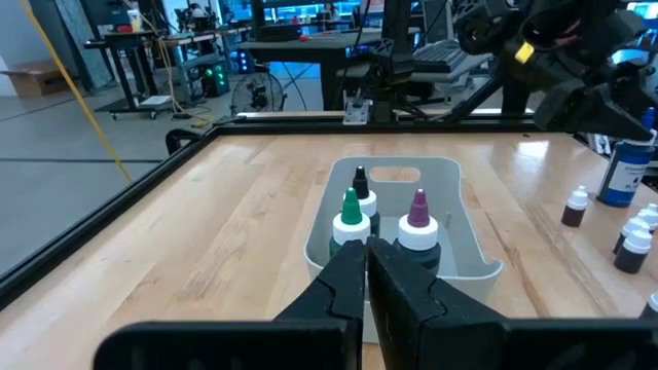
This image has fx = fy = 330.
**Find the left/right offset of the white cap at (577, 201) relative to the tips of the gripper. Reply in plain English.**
Relative to the jaws, the side-to-side position of the white cap at (577, 201) is 271 millimeters to the right.

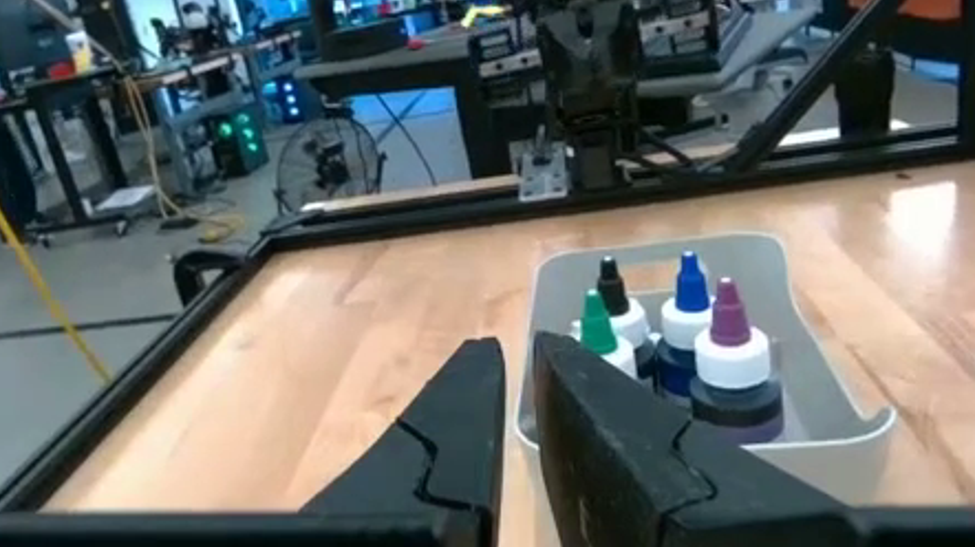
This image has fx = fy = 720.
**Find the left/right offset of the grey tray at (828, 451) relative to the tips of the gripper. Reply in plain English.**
Relative to the jaws, the side-to-side position of the grey tray at (828, 451) is 123 millimeters to the right.

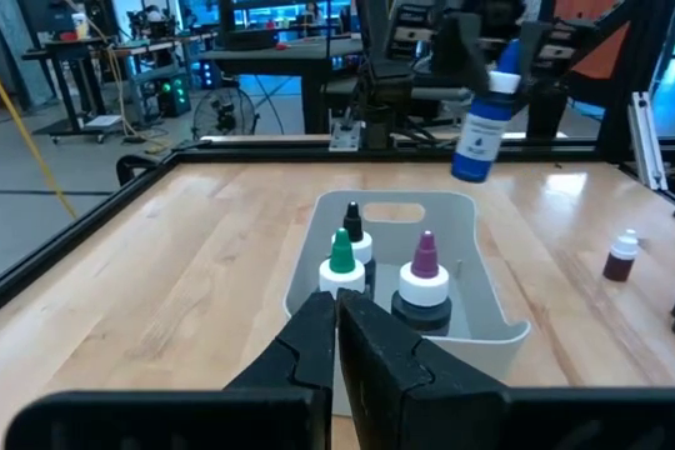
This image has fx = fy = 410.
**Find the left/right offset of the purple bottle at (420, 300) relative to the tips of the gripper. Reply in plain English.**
Relative to the jaws, the side-to-side position of the purple bottle at (420, 300) is 62 millimeters to the right.

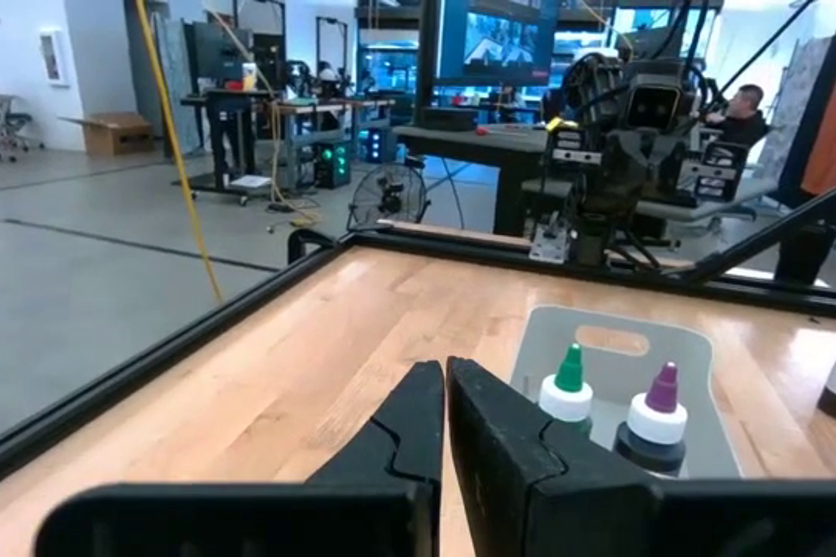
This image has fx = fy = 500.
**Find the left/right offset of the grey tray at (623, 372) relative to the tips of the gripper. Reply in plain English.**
Relative to the jaws, the side-to-side position of the grey tray at (623, 372) is 185 millimeters to the right.

